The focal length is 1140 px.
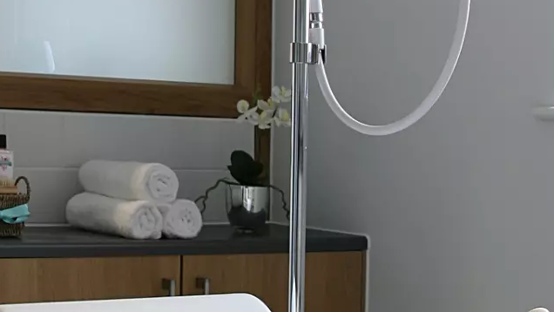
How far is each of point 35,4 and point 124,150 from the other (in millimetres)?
443

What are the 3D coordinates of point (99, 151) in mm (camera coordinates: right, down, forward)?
(-463, -13, 2961)

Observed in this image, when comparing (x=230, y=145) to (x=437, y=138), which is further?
(x=230, y=145)

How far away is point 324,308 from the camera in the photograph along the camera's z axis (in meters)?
2.74

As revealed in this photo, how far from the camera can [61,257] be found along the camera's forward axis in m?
2.41

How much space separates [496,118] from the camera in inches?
97.3

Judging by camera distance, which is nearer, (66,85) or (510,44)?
(510,44)

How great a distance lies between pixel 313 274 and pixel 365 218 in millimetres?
219

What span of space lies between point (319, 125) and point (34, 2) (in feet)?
2.65

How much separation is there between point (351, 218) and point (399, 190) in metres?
0.21

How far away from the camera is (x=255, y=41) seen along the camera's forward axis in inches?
126

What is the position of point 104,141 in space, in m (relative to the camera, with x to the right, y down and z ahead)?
(-0.45, -0.04, 2.97)

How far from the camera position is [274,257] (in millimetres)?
2675

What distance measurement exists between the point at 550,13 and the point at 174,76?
3.65 ft

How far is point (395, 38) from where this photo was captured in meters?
2.78

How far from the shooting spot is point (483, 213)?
98.2 inches

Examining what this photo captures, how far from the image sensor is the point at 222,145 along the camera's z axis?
124 inches

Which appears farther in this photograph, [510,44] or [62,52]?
[62,52]

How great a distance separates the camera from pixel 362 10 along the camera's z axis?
2.88 metres

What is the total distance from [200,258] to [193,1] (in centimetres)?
87

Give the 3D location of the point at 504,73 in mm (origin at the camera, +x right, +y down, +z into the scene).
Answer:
(470, -170, 2457)
